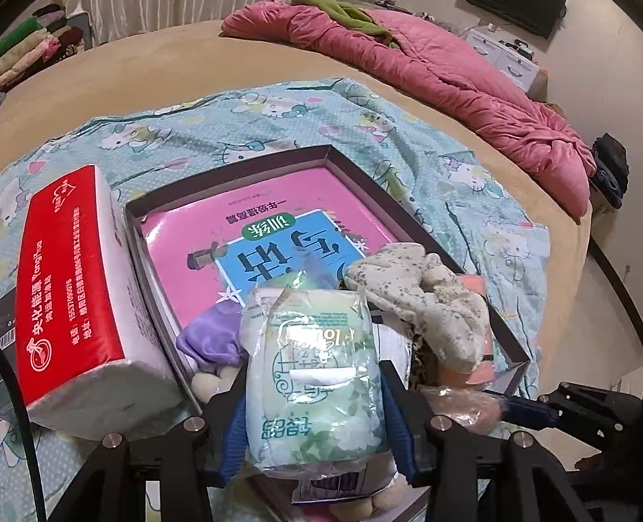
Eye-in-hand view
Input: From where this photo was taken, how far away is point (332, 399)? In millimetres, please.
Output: 91 mm
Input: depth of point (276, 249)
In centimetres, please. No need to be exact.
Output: 24 cm
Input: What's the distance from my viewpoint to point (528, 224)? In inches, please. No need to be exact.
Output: 14 in
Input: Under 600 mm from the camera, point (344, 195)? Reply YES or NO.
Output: YES
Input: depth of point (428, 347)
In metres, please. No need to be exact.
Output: 0.14 m
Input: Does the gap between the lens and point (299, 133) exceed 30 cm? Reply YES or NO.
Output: YES
